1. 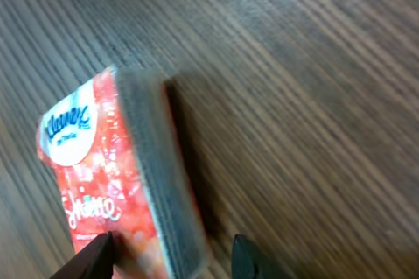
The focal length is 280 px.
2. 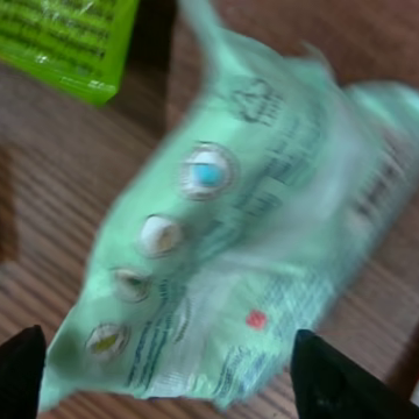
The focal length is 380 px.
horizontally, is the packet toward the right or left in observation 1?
left

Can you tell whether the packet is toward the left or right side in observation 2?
right

